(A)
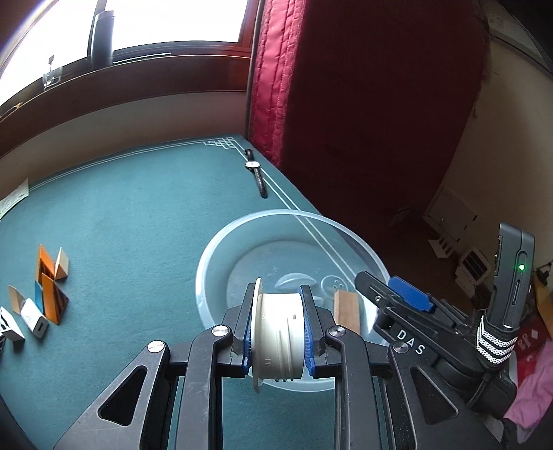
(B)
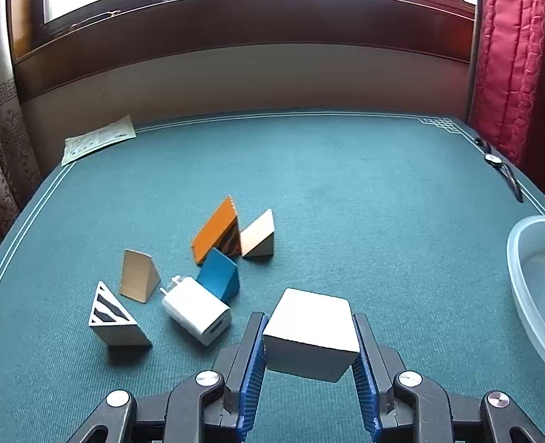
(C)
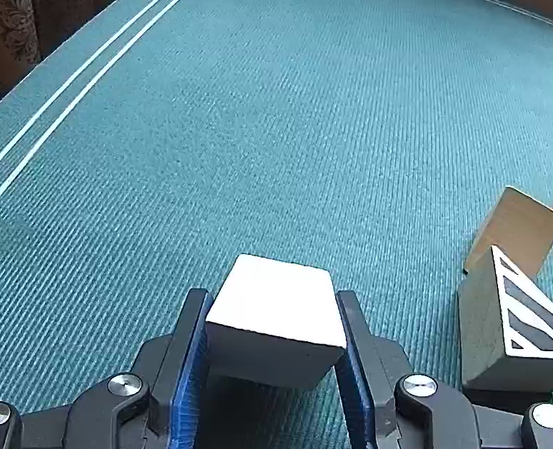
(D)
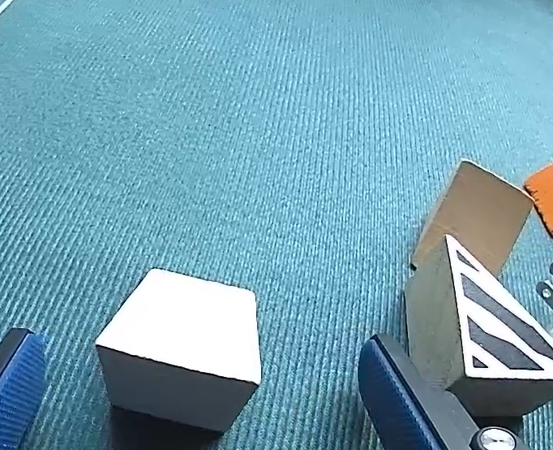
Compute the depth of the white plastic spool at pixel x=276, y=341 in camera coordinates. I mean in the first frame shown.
About 8.2 centimeters

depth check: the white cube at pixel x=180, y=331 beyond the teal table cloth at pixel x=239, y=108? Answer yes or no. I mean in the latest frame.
No

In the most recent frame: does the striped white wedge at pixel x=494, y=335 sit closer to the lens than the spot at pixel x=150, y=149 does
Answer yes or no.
Yes

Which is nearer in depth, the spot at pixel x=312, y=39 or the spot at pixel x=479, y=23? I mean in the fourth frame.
The spot at pixel x=312, y=39

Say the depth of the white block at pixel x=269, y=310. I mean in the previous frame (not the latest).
About 10.1 centimeters

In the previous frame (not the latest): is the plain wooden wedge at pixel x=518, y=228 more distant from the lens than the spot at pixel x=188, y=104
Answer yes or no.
No

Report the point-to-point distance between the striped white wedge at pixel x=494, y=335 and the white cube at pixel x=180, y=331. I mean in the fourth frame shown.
About 7.5 centimeters

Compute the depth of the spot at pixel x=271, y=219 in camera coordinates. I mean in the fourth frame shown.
About 15.9 centimeters

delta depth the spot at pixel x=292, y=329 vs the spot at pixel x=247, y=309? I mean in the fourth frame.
About 2.9 centimeters

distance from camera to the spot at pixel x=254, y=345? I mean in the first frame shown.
About 7.7 centimeters

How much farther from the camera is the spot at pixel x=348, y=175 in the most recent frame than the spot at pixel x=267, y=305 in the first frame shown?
8.0 centimeters

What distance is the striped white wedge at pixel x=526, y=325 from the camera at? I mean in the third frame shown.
About 11.6 centimeters

